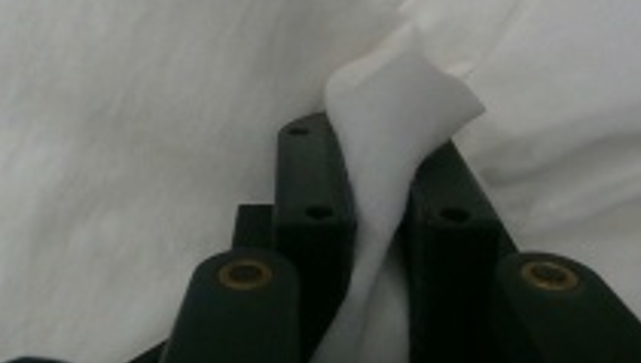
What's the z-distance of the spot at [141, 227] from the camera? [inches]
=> 4.4 inches
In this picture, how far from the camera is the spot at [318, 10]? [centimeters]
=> 11.9 centimeters
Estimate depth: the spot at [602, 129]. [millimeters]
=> 108 millimeters
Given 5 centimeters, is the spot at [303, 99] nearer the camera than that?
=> No
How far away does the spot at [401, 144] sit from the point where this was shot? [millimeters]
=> 93 millimeters
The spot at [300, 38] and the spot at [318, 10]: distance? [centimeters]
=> 0.6 centimeters
